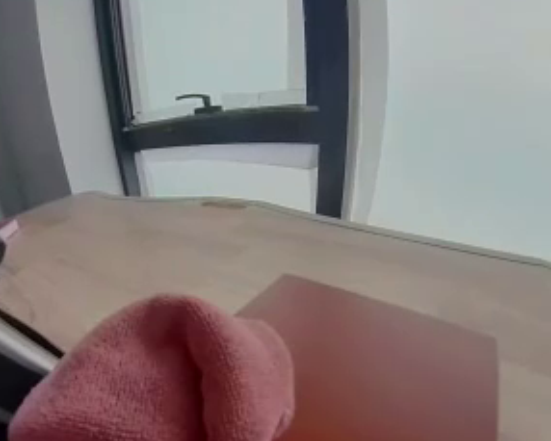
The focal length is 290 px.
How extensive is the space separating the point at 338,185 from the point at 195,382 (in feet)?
2.604

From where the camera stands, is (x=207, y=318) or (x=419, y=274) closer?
(x=207, y=318)

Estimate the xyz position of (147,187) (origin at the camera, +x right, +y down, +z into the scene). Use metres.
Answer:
(-0.589, -0.174, 1.312)

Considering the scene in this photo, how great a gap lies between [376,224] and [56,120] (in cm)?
120.3

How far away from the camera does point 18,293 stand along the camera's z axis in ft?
0.942

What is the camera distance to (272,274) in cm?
32.2

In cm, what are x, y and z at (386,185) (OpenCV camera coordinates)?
(32.3, -10.8, 87.5)

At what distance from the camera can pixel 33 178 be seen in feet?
3.903

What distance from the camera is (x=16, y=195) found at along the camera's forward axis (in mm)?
1302

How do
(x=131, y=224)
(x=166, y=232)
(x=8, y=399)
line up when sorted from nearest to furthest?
(x=8, y=399) < (x=166, y=232) < (x=131, y=224)

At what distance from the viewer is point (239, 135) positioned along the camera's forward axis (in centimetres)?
97.5

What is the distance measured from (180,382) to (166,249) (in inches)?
13.63

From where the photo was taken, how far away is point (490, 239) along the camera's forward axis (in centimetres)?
75.6

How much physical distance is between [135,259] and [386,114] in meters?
0.754

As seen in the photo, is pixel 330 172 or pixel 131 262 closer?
pixel 131 262

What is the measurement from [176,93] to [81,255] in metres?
0.914

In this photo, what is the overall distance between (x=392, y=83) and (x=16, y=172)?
1.789 metres

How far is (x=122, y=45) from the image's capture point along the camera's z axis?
109.5 centimetres

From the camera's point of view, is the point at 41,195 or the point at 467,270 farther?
the point at 41,195

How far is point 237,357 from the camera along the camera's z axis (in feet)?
0.265

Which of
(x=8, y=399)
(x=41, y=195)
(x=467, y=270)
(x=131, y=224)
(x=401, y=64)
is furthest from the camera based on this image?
(x=41, y=195)

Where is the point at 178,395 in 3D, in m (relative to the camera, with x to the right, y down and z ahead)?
(-0.029, 0.052, 0.073)

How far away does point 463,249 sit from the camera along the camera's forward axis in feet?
1.349
